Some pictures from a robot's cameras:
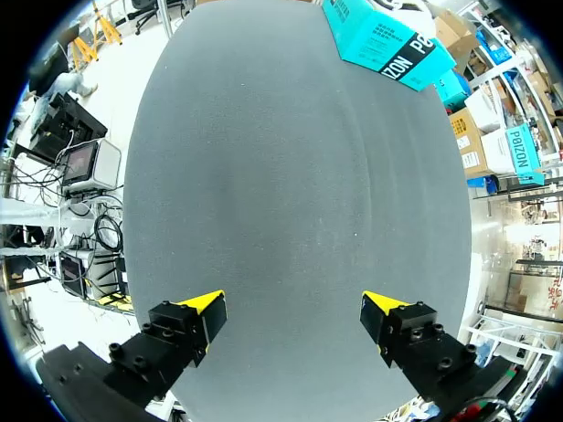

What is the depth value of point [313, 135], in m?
That's 0.248 m.
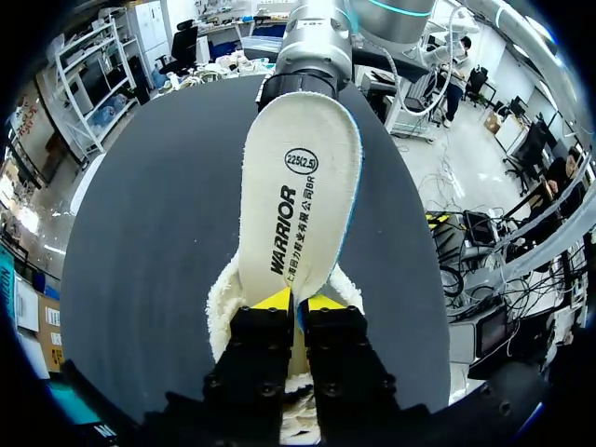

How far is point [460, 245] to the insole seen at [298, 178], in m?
About 1.023 m.
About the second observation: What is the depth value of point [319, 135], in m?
About 0.077 m.
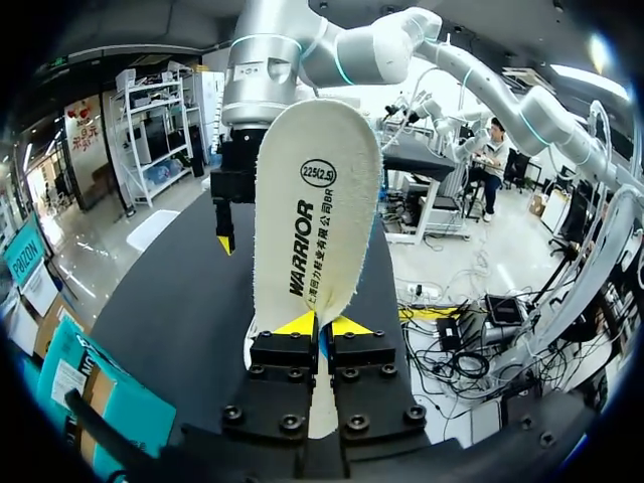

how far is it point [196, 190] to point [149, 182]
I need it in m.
I'd say 0.833 m.
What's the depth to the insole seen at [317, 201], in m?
I'd say 0.097 m.
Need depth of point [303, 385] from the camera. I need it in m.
0.066 m, roughly.
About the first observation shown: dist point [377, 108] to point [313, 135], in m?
The distance is about 0.156 m.
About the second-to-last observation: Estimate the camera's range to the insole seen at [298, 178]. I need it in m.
Its depth is about 0.086 m.
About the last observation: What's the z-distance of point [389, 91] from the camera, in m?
3.576 m.
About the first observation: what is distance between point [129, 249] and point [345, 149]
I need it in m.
About 0.327 m.
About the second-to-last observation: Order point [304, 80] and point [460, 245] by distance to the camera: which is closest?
Looks like point [304, 80].
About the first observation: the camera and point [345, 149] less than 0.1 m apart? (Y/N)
N
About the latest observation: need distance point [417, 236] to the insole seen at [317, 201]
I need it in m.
About 1.793 m, straight-line.
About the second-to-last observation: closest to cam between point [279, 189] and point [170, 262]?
Point [279, 189], by the look of it.
